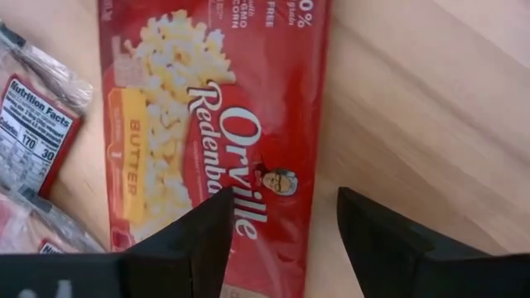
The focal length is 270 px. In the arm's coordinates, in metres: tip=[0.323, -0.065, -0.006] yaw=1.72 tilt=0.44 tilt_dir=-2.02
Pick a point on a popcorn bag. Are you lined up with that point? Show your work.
Popcorn bag: pixel (212, 62)
Spot straight below the gripper: (289, 195)
Gap right in the image ≈ -0.027 m
Gap up in the image ≈ 0.052 m
Image right, in the arm's axes = (cos(yaw), sin(yaw)) = (cos(1.72), sin(1.72)) = (-0.149, 0.989)
Image up, in the arm's axes = (-sin(yaw), cos(yaw)) = (-0.989, -0.149)
Move = gap right · image right + gap up · image up = -0.027 · (-0.149, 0.989) + 0.052 · (-0.989, -0.149) = (-0.047, -0.034) m
New position = tip + move = (0.323, -0.065) + (-0.047, -0.034) = (0.276, -0.099) m
Length of the move = √((-0.047)² + (-0.034)²) = 0.058 m
Lined up (within 0.02 m)? 0.058 ≥ 0.02, so no
